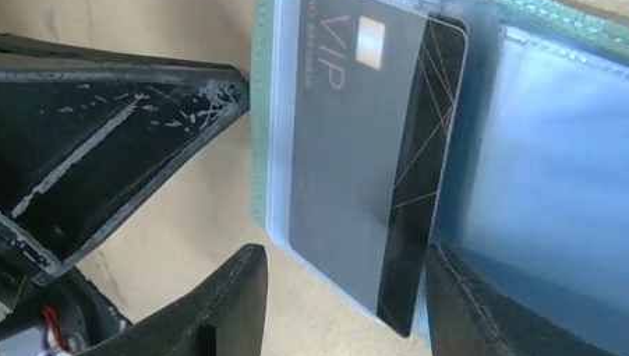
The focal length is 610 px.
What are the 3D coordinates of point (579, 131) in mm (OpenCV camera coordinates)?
(51, -9, 114)

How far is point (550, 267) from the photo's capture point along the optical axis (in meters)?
0.128

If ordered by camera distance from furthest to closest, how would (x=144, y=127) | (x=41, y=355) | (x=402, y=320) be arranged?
1. (x=41, y=355)
2. (x=144, y=127)
3. (x=402, y=320)

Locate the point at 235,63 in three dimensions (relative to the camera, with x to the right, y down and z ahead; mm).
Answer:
(-27, -39, 212)

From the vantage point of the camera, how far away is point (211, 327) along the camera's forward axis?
92 millimetres

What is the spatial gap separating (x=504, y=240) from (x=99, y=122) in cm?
12.2

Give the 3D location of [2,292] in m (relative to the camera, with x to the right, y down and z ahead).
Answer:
(-0.087, 0.032, 0.172)

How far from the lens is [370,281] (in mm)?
169

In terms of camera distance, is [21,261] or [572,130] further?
[21,261]

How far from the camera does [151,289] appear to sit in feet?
1.124

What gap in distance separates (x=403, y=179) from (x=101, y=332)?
33.7cm

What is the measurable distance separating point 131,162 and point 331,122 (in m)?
0.068

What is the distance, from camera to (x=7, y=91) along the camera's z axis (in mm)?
174

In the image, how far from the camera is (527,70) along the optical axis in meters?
0.118

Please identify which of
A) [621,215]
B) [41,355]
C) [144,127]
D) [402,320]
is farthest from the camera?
[41,355]

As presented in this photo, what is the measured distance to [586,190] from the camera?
0.116 metres

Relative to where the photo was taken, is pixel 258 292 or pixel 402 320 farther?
pixel 402 320

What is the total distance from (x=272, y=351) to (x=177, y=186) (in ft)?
0.276

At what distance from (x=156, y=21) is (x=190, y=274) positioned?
4.76 inches

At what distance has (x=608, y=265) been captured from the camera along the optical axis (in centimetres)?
11.8

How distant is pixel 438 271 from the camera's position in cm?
12.8

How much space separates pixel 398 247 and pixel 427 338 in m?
0.034

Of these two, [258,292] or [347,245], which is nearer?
[258,292]
